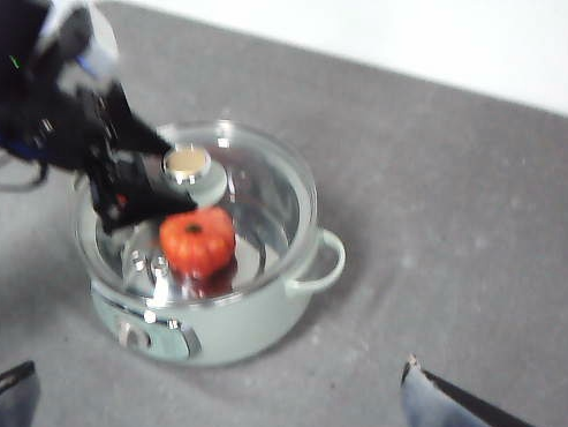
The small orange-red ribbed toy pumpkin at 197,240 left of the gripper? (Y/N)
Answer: Y.
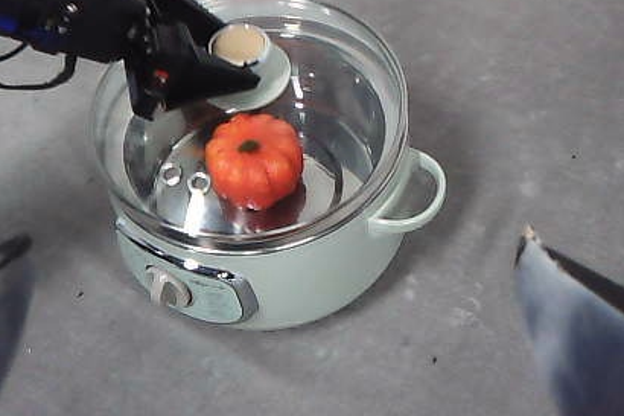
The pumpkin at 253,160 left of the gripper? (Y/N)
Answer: Y.
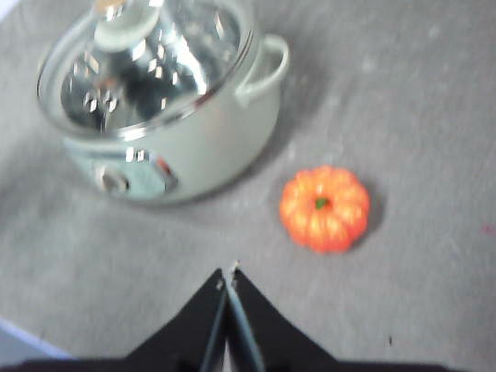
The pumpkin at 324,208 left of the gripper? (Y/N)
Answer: N.
